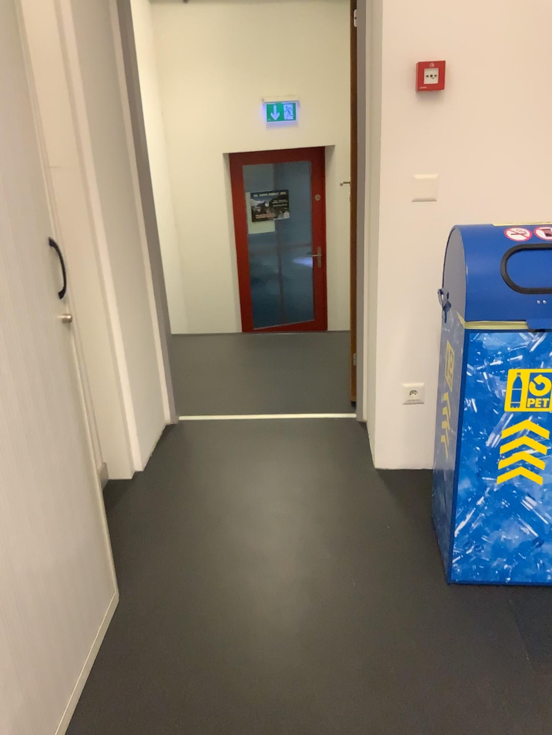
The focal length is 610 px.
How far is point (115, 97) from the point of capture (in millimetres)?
2314

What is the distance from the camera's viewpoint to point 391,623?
180 centimetres

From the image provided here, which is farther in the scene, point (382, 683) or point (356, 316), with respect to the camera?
point (356, 316)

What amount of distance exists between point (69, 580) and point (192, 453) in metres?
1.21

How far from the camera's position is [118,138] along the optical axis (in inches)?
93.0

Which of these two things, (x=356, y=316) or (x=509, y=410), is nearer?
(x=509, y=410)

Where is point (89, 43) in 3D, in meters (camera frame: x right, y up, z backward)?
(-0.66, 1.12, -2.17)

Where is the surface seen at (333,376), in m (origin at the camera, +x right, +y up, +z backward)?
(0.34, -0.10, -3.51)

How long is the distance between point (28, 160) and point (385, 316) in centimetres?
150

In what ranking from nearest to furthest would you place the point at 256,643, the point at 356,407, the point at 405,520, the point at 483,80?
the point at 256,643, the point at 483,80, the point at 405,520, the point at 356,407

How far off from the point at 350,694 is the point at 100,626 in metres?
0.73

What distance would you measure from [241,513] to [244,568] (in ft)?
0.99

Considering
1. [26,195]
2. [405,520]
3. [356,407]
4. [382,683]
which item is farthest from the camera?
[356,407]

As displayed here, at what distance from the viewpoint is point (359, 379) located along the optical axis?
276 cm

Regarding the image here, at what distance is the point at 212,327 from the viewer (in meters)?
4.97

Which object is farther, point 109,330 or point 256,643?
point 109,330

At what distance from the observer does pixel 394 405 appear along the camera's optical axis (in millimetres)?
2512

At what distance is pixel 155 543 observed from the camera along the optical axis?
86.7 inches

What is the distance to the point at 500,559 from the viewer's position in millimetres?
1893

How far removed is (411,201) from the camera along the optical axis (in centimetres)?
217

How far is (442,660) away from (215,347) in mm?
2685

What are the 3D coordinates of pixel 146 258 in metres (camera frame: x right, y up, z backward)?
(-0.56, 0.45, -2.70)

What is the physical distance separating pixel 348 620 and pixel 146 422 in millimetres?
1352
